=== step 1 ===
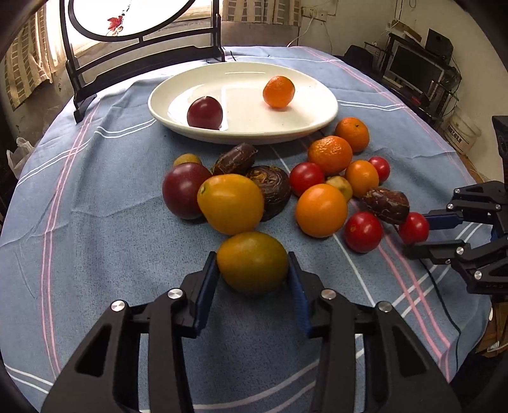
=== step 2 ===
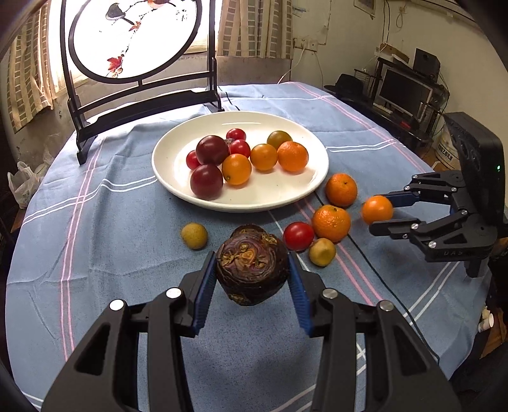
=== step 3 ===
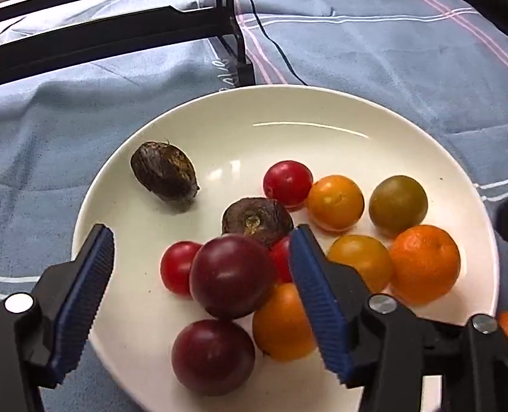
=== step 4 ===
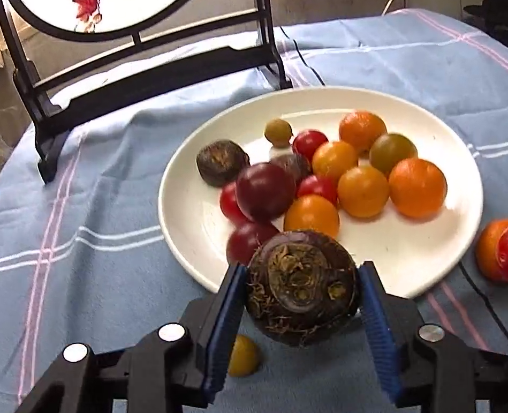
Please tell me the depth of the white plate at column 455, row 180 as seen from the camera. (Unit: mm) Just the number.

226

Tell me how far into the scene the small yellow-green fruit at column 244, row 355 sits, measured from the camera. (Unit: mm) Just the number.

171

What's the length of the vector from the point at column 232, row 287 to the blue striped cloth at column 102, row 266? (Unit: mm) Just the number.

194

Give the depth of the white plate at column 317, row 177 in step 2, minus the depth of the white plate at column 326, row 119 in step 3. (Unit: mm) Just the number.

-50

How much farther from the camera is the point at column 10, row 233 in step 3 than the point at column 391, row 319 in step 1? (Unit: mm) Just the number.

167

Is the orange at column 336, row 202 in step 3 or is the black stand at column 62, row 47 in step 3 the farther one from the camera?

black stand

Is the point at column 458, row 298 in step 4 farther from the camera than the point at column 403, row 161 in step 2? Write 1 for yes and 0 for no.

0

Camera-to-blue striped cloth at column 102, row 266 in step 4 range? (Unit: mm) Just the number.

254

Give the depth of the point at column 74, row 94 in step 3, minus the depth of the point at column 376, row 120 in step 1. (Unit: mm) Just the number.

53

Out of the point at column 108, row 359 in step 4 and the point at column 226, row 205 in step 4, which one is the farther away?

point at column 226, row 205 in step 4

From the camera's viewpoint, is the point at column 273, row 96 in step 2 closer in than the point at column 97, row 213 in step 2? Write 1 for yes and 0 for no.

0

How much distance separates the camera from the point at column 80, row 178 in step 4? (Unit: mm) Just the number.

353

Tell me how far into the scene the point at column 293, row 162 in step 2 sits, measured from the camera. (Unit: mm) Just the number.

250

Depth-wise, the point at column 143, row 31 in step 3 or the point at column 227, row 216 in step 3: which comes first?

point at column 227, row 216 in step 3

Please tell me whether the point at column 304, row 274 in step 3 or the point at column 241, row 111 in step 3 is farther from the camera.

point at column 241, row 111 in step 3

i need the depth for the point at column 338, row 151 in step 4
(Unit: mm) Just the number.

248

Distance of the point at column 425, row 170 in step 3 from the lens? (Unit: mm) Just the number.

251

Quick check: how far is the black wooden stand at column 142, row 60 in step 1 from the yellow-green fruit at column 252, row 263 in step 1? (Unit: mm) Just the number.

470

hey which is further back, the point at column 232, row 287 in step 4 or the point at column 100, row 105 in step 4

point at column 100, row 105 in step 4

